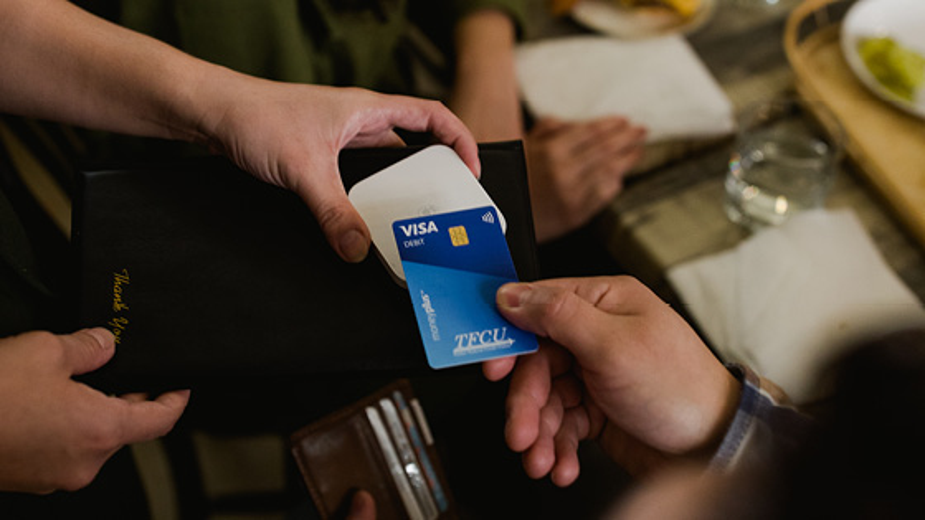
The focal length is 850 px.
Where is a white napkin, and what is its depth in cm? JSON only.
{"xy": [625, 85], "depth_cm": 66.5}
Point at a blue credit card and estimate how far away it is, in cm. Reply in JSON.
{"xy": [460, 286], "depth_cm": 43.5}
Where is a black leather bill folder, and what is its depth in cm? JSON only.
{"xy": [248, 273], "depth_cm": 44.8}
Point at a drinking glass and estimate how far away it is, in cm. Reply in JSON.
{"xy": [782, 160], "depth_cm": 60.0}
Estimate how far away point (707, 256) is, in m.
0.556
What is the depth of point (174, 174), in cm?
47.2
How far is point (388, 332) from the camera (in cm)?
43.3
